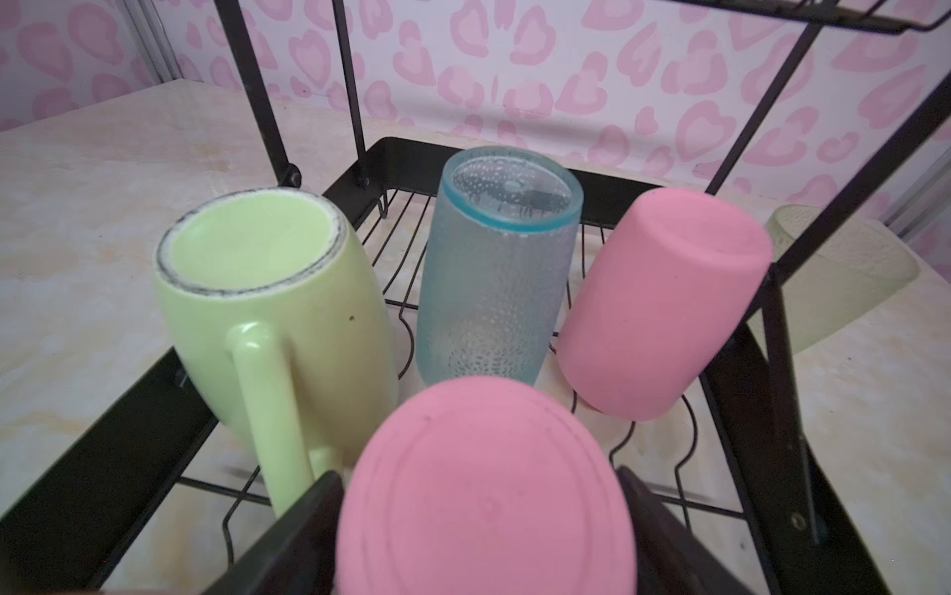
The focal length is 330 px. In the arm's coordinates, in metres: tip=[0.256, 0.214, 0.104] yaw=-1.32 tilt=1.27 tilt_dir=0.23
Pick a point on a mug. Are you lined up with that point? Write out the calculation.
Mug: pixel (268, 288)
Where the gripper would land if lowered vertically: (468, 489)
Gap right in the image ~ -0.062 m
Gap up in the image ~ 0.041 m
Image right, in the arm's axes = (cos(yaw), sin(yaw)) = (cos(-1.32), sin(-1.32)) = (0.248, -0.969)
Image up, in the arm's axes = (-sin(yaw), cos(yaw)) = (0.969, 0.248)
Move = gap right * image right + gap up * image up = -0.062 * (0.248, -0.969) + 0.041 * (0.969, 0.248) = (0.024, 0.070) m
Target = tip + move = (0.256, 0.214) + (0.024, 0.070) = (0.280, 0.284) m
Distance to move = sqrt(0.024**2 + 0.070**2) = 0.074 m
Lined up (within 0.02 m)? 0.074 >= 0.02, so no
